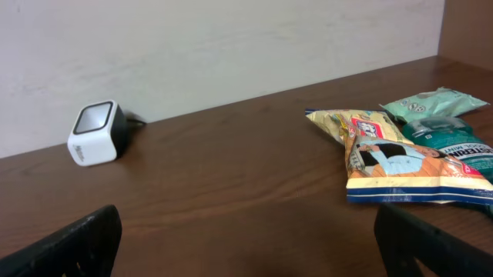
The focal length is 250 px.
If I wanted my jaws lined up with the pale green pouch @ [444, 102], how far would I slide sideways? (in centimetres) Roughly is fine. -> right: 30 cm
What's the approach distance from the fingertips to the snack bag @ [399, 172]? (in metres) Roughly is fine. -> approx. 0.13 m
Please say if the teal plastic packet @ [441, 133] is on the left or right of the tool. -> right
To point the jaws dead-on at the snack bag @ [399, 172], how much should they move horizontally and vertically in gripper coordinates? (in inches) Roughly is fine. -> right: 6 in, then down: 2 in
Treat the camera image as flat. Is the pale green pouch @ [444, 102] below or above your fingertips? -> above
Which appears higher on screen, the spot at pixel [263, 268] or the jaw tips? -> the jaw tips
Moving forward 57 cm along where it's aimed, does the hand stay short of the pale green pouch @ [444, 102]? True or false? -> false
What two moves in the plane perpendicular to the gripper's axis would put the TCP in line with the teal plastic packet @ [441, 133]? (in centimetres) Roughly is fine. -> right: 25 cm, then down: 5 cm
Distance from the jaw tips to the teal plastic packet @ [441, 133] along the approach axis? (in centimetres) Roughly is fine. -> approx. 22 cm
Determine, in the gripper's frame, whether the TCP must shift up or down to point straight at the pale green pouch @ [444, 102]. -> down
